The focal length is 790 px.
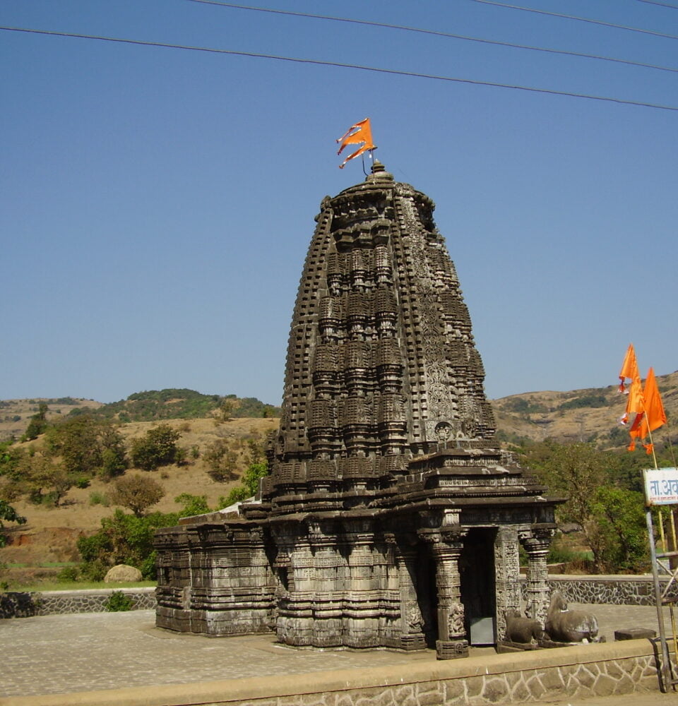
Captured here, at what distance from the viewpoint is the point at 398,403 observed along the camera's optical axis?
1912 cm

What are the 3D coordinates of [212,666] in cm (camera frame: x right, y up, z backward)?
(-252, -628, -1589)

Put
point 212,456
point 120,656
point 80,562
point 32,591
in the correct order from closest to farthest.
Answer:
point 120,656
point 32,591
point 80,562
point 212,456

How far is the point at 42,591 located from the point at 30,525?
31608 mm

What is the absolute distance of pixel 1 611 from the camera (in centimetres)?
2983

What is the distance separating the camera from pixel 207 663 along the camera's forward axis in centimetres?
1631

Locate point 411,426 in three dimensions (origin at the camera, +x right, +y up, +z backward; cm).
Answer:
(174, -176, -1911)

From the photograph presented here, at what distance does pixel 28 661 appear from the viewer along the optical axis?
60.5 ft

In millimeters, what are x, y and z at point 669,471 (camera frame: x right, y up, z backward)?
(4941, -1777, -11867)

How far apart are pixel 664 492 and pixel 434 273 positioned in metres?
10.5

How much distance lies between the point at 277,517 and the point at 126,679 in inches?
223

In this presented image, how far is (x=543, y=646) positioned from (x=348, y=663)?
3796mm

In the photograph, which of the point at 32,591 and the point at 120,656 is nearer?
the point at 120,656

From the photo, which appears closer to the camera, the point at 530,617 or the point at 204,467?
the point at 530,617

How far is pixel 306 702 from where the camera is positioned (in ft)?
32.1

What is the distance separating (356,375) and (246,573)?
625 centimetres

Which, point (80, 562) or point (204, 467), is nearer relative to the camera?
point (80, 562)

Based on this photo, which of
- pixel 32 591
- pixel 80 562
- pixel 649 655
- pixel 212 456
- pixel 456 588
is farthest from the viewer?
pixel 212 456

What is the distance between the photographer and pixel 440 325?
20250 mm

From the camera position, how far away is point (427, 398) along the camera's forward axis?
19.2 metres

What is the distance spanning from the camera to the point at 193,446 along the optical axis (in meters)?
79.8

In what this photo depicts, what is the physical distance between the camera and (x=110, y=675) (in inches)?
619

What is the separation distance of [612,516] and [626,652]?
23.8 metres
